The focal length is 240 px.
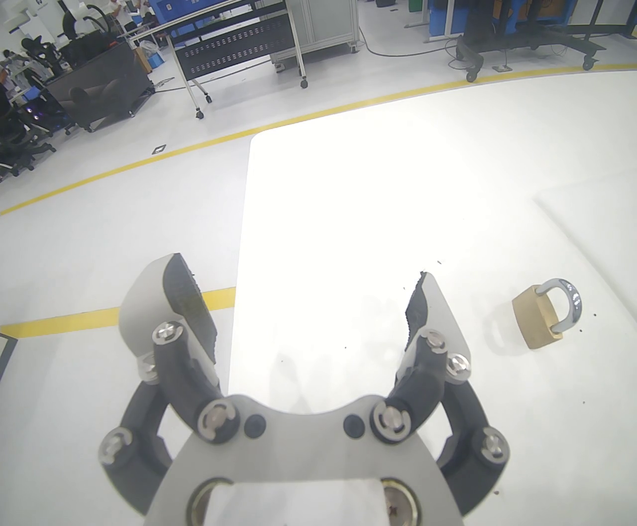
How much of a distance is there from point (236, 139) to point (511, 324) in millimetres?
2249

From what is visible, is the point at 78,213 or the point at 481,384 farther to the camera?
the point at 78,213

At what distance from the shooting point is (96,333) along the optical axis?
1163mm

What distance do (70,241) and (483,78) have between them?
11.141 ft

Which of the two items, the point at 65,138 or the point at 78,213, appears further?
the point at 65,138

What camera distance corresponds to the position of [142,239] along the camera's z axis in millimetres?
1511

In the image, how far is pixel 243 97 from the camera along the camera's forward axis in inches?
98.05

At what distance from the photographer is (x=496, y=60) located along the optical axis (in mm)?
1851

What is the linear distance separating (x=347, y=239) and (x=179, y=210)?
64.49 inches

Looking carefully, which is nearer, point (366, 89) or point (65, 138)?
point (366, 89)

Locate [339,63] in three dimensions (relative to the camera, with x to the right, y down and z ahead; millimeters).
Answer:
(323, -2166, 2501)

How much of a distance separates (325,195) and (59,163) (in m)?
4.02

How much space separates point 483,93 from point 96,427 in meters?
1.58

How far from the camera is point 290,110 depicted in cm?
209.6

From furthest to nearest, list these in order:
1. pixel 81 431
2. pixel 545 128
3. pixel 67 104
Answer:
pixel 67 104 → pixel 81 431 → pixel 545 128

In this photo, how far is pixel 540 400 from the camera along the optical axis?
17.2 centimetres

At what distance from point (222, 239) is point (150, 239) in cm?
53.7

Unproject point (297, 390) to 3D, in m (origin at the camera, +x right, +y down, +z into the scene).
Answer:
(-0.011, 0.116, 0.214)

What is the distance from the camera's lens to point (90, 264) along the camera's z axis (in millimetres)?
1492

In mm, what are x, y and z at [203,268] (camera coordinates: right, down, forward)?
(-560, 32, 1253)

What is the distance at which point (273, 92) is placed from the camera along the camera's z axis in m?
2.40

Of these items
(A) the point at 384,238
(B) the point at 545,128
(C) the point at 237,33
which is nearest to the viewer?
(A) the point at 384,238

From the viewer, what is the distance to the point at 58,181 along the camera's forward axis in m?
2.37
